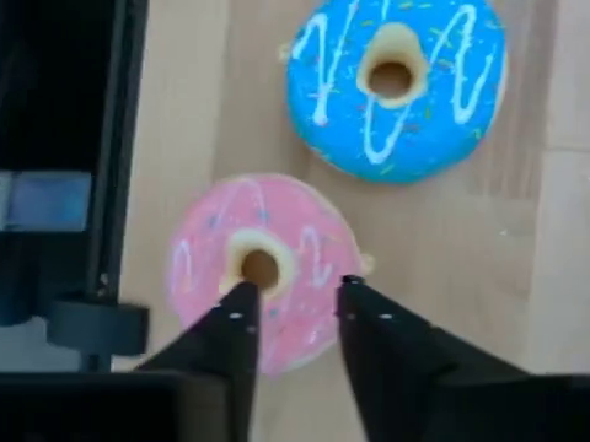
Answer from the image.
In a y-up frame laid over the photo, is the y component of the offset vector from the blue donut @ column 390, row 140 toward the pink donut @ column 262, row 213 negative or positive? negative
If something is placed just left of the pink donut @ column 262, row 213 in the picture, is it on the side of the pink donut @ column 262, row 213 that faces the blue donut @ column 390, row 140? no
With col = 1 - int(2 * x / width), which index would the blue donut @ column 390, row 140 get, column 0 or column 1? column 0
